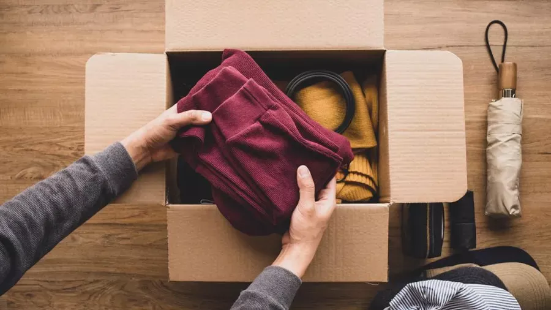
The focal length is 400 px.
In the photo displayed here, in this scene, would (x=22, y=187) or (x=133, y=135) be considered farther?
(x=22, y=187)

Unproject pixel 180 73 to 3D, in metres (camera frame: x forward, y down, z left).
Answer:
(0.79, -0.16, 0.19)

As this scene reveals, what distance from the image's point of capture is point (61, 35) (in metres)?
1.04

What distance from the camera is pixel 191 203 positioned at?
763 millimetres

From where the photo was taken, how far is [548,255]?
1000 millimetres

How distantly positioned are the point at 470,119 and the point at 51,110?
42.2 inches

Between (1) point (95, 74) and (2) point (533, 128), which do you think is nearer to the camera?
(1) point (95, 74)

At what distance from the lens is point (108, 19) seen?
1035 millimetres

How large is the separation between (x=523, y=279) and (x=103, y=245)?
101cm

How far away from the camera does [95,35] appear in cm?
104

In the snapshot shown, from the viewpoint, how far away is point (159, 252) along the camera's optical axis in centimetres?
100

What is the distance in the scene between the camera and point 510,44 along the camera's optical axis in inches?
40.4

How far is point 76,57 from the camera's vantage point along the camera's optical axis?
1.04 m

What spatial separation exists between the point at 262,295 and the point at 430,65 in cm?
45

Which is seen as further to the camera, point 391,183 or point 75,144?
point 75,144

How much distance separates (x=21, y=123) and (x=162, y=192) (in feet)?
2.03

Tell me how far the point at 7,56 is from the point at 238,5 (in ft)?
2.44

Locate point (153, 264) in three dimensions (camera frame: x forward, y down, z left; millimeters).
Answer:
(1002, 273, 305)

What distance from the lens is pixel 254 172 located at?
22.8 inches

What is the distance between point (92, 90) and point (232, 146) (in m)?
0.26

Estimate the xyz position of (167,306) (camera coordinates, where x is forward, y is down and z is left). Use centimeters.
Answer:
(100, 38, 27)
